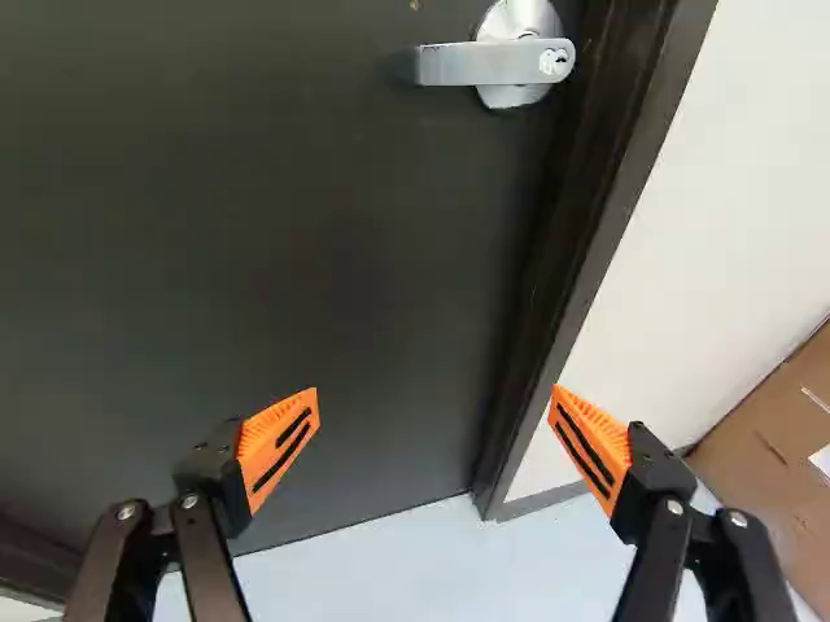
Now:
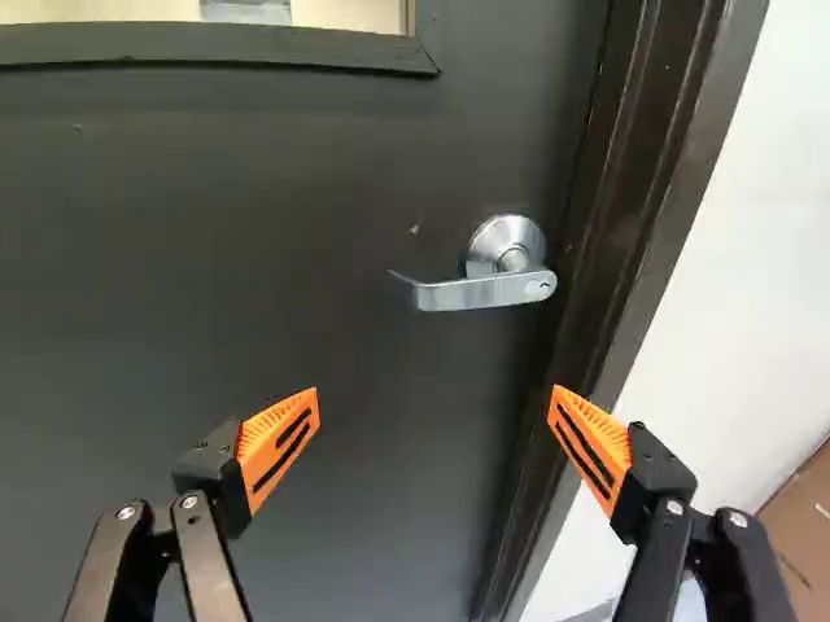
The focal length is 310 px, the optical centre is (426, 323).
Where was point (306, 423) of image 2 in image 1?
on the gripper
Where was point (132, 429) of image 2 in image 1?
[127, 253]
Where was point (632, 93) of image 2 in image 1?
out of view
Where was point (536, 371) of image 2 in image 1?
[544, 210]
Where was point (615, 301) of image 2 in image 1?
[636, 94]
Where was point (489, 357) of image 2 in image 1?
[494, 195]
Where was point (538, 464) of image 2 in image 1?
[537, 319]
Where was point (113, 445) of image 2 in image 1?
[109, 271]
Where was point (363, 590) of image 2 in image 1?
[369, 452]
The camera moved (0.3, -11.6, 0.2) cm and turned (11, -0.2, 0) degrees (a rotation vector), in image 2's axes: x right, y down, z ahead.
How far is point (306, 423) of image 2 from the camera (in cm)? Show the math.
Match in image 1: it moves with the camera, so can't triangulate
Estimated depth ≈ 17.5 cm
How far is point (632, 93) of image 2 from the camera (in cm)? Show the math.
Match in image 1: out of view, so can't triangulate
Estimated depth ≈ 22.8 cm
